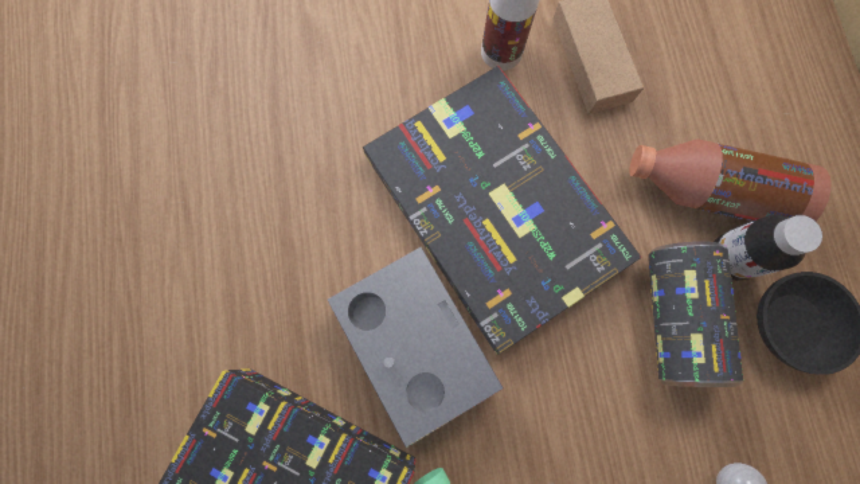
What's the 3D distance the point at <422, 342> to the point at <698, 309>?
0.233 meters
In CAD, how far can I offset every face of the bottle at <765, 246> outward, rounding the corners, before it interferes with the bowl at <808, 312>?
0.010 meters
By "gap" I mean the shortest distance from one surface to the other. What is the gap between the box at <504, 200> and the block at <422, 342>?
0.009 meters
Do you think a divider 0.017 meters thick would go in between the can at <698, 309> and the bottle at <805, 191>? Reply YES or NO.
YES
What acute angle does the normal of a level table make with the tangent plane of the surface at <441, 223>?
90 deg
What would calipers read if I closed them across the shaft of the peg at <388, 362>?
0.008 meters
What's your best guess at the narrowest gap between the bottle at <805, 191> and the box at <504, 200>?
0.040 meters
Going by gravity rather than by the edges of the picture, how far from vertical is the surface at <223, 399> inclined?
90 deg
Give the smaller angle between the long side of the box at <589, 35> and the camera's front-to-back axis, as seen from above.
16 deg
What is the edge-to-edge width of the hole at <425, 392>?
0.032 meters
